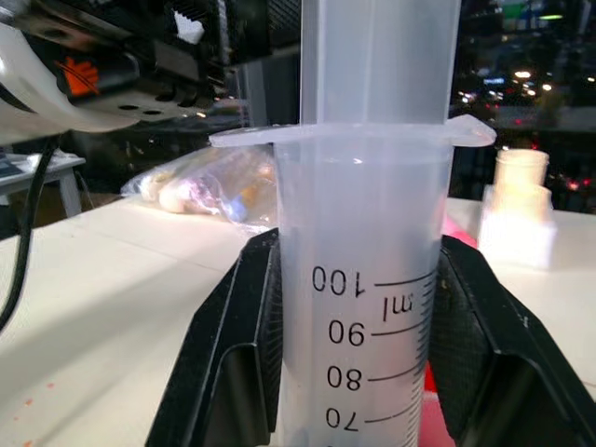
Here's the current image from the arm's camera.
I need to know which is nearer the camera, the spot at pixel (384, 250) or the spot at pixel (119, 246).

spot at pixel (384, 250)

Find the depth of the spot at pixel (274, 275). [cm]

7.5

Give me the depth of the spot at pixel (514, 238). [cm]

41.2

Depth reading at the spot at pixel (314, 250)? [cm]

7.0

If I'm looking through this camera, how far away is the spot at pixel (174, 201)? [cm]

62.4

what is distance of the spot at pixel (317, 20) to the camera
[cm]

6.4

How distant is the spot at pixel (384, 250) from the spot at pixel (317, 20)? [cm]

4.2

